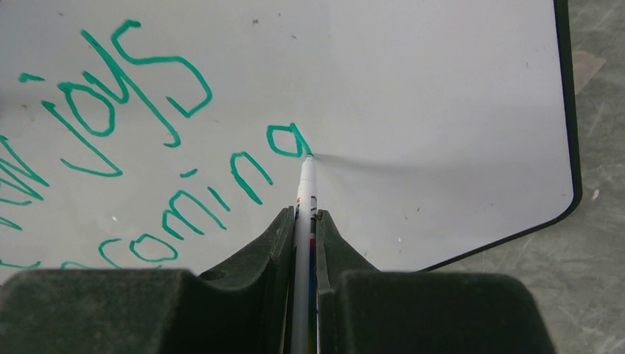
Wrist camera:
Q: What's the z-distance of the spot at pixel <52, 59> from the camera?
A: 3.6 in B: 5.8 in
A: B
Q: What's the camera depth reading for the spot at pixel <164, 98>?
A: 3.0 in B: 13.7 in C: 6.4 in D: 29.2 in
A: C
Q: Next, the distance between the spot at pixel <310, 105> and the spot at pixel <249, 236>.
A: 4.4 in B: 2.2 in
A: A
